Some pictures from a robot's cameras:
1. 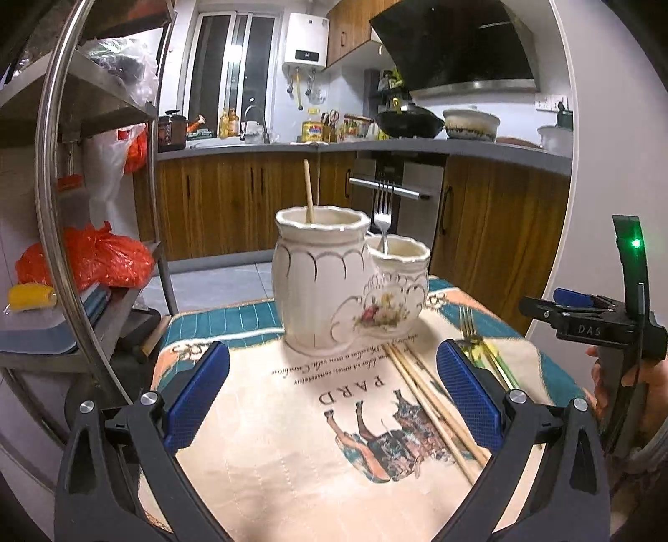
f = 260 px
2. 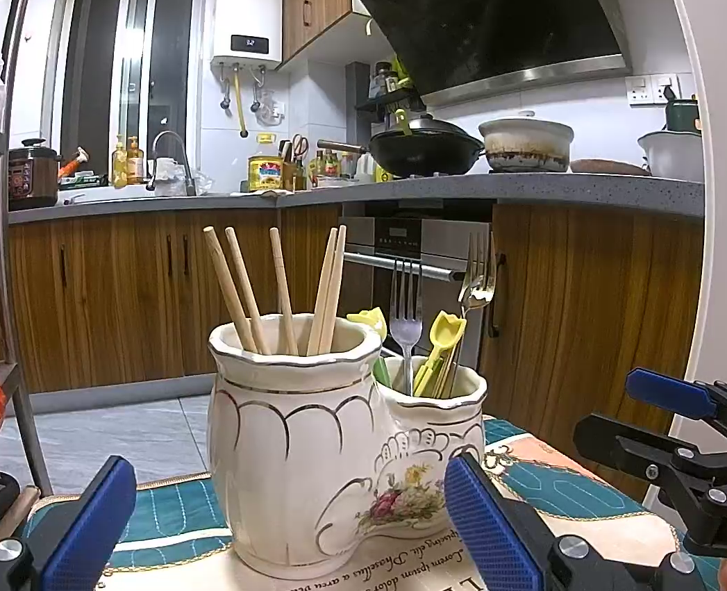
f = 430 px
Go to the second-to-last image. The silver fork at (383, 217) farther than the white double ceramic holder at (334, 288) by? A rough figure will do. 10cm
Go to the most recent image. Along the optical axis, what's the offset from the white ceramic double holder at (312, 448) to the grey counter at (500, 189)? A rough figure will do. 52cm
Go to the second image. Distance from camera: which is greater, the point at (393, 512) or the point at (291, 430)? the point at (393, 512)
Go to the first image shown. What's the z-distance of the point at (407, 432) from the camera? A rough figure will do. 17cm
